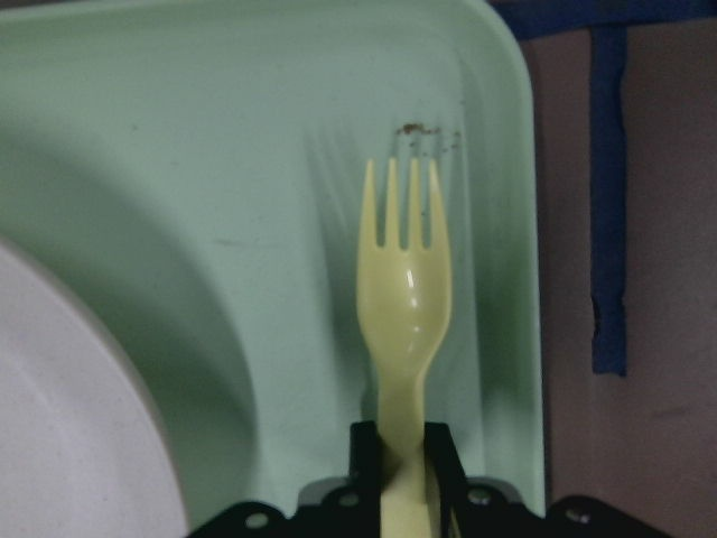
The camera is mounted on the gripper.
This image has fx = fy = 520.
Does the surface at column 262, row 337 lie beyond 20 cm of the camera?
no
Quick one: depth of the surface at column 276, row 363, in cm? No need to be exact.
The depth is 16 cm.
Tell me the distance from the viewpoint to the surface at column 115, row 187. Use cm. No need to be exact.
Approximately 14 cm.
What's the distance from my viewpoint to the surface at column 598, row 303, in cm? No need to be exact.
Close to 15 cm.
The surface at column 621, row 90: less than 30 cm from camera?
yes
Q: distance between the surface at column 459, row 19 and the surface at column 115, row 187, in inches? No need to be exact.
4 in
